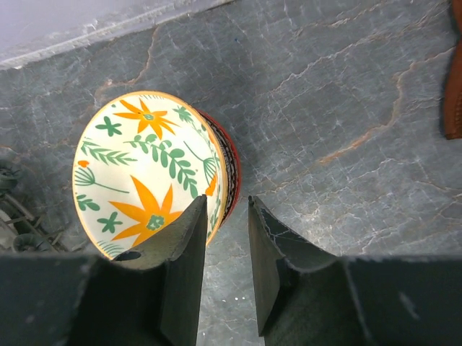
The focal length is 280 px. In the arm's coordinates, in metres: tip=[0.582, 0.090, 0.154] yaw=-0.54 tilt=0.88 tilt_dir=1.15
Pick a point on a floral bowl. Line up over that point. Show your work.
Floral bowl: at (149, 155)
Where the gripper would land: (236, 198)
Offset right in the image: about -0.077 m
Offset up in the image: about 0.031 m
Image right, in the arm's axes = (cos(yaw), sin(yaw)) = (cos(-0.54), sin(-0.54)) = (0.858, -0.514)
Image up, in the arm's axes = (-sin(yaw), cos(yaw)) = (0.514, 0.858)
Move = offset right * image right + offset up * image up = -0.077 * (0.858, -0.514) + 0.031 * (0.514, 0.858) = (-0.050, 0.066) m
Target = tip + move = (0.582, 0.090) + (-0.050, 0.066) = (0.532, 0.156) m
Length of the move = sqrt((-0.050)^2 + 0.066^2) = 0.083 m
Already lined up (within 0.02 m)? 0.083 >= 0.02, so no
